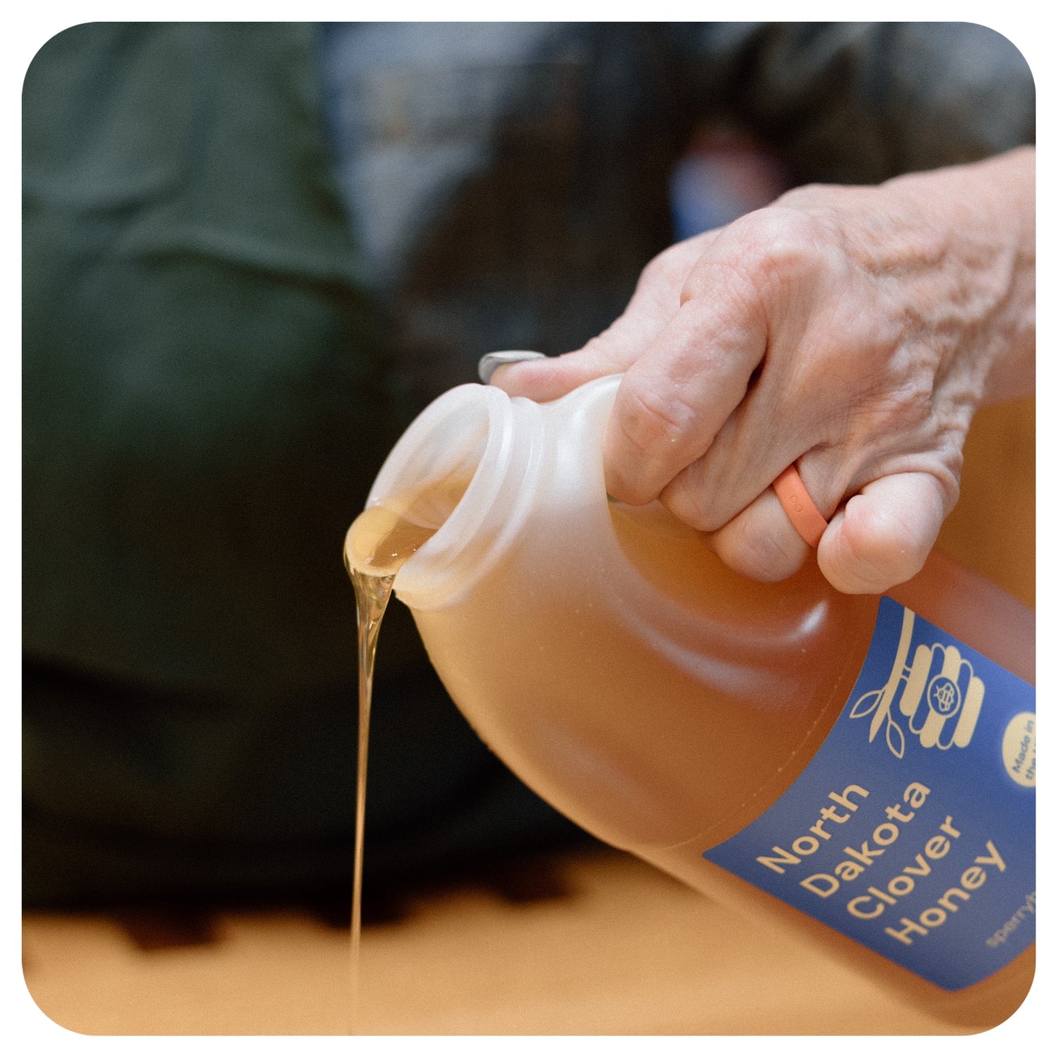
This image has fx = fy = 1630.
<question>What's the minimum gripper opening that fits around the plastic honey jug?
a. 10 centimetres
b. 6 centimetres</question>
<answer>a</answer>
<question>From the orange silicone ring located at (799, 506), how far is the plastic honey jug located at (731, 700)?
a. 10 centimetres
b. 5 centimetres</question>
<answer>b</answer>
